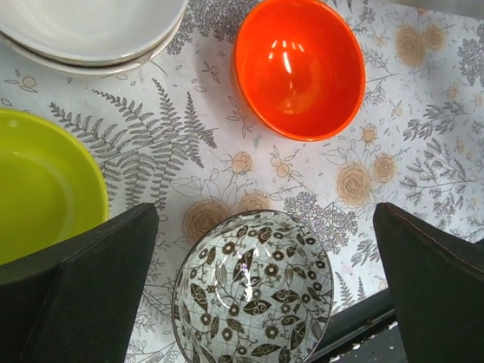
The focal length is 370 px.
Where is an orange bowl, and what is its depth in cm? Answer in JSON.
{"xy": [297, 59], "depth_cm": 31.1}
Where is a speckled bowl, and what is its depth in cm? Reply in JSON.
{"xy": [251, 298], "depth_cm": 29.4}
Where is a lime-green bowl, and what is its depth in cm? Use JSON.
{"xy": [4, 184], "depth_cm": 22.8}
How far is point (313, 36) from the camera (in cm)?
30.3
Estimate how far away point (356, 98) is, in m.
0.29
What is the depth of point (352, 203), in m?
0.36
